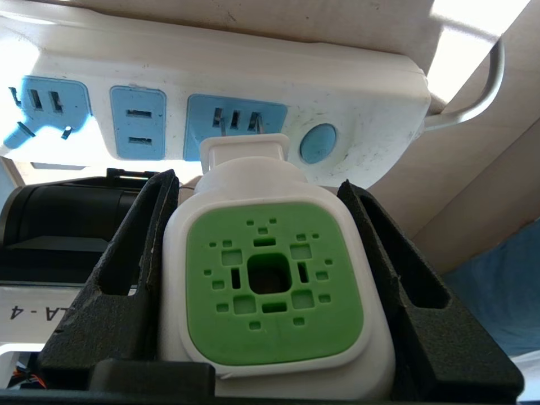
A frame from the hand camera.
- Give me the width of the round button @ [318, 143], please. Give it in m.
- 0.023 m
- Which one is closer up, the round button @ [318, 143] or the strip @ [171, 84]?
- the strip
